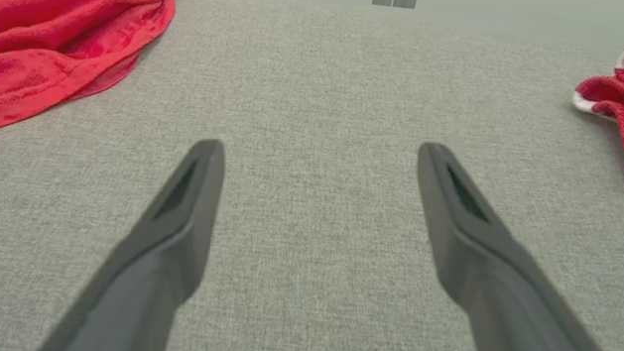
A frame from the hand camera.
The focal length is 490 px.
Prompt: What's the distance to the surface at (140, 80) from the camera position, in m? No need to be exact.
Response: 0.31 m.

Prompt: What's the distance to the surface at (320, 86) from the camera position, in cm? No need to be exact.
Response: 32 cm.

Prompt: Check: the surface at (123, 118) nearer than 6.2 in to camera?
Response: No.

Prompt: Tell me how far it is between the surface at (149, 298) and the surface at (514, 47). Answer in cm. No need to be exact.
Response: 42 cm.

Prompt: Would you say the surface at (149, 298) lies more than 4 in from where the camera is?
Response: No.

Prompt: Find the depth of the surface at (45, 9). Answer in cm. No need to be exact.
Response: 30 cm.

